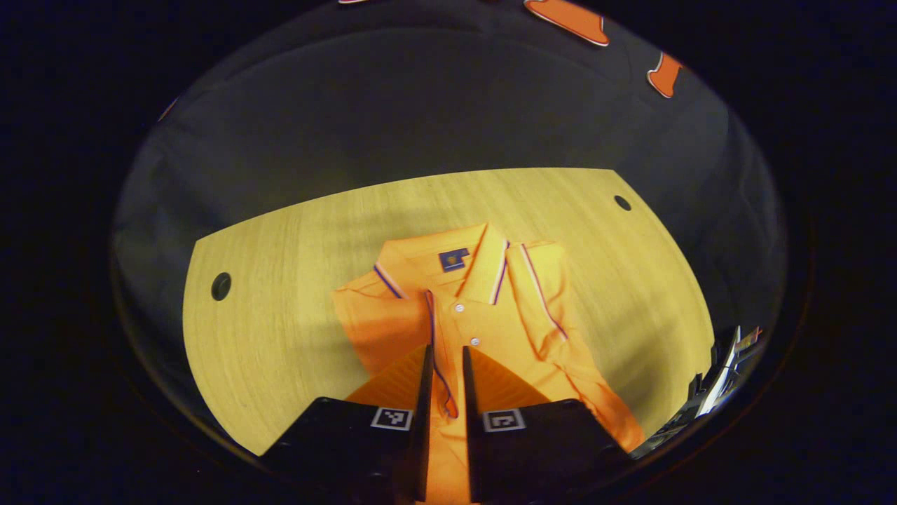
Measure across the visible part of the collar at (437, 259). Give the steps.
Actual size ~ 14.8 cm
Opposite edges: (378, 256), (505, 264)
Size in the image = sqrt((505 - 378)**2 + (264 - 256)**2) = 127 px
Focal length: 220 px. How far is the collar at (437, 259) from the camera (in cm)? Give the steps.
Depth = focal length * actual size / size in the image = 220 * 14.8 / 127 = 25.6 cm
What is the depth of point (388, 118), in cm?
24.7
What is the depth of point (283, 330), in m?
0.197
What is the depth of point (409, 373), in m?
0.108
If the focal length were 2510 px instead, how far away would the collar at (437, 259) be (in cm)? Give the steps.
Depth = focal length * actual size / size in the image = 2510 * 14.8 / 127 = 292.5 cm
